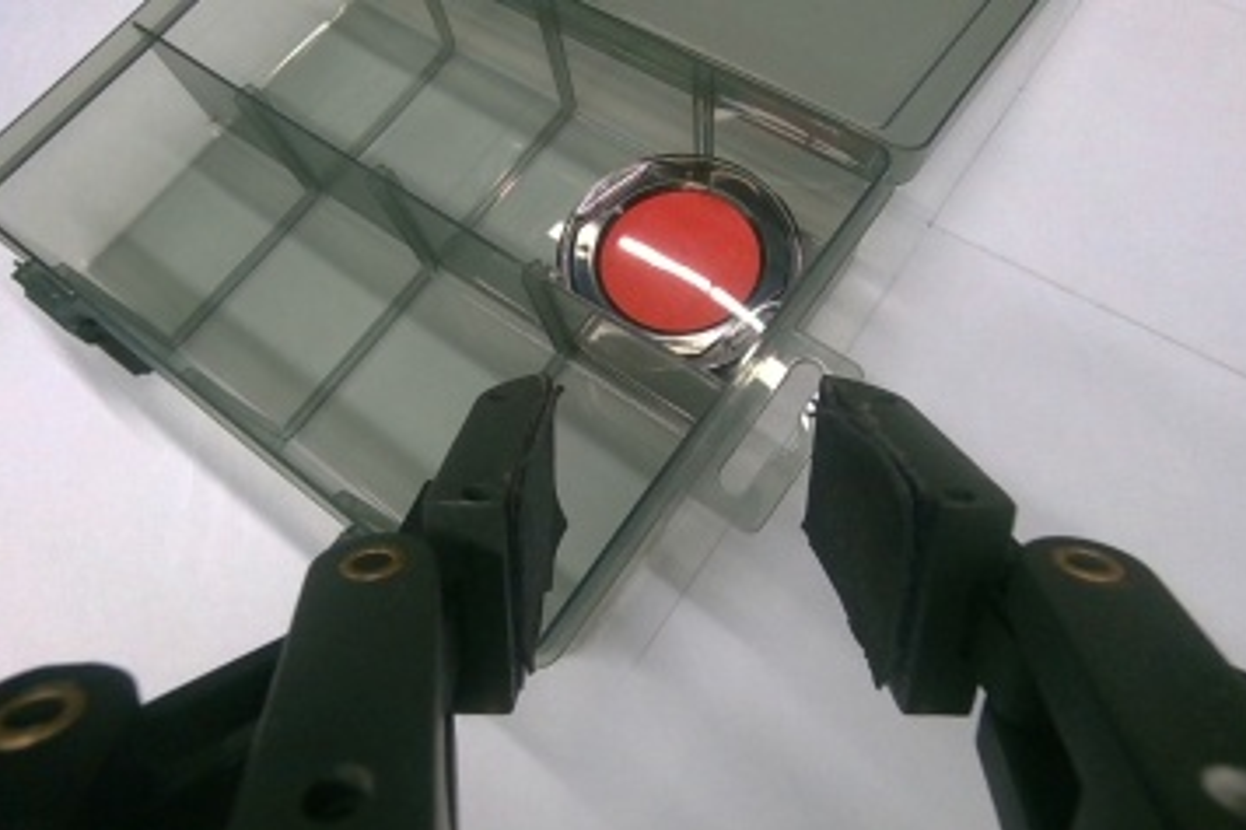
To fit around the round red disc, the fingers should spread 4.0 cm.
